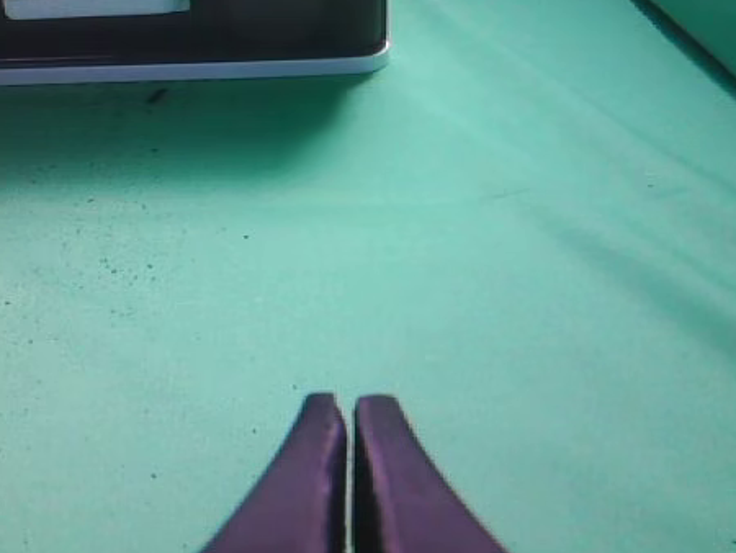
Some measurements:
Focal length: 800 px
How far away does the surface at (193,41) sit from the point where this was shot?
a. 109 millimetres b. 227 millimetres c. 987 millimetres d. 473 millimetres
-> d
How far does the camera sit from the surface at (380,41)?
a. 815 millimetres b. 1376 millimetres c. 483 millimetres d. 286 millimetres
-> c
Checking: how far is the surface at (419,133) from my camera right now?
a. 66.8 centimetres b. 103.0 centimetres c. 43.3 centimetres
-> c
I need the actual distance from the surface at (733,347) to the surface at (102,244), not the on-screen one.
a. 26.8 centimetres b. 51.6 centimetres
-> a
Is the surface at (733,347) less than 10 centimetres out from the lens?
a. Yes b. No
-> b
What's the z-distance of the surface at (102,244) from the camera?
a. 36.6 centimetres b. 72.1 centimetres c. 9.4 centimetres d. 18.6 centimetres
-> a
